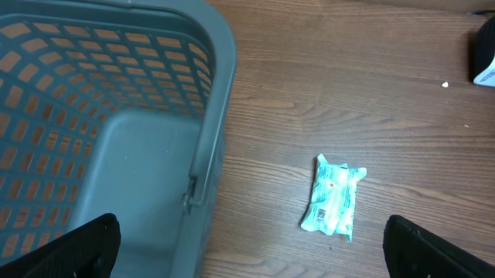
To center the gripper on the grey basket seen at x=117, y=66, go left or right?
left
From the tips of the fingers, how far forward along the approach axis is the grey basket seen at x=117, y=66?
10.2 in
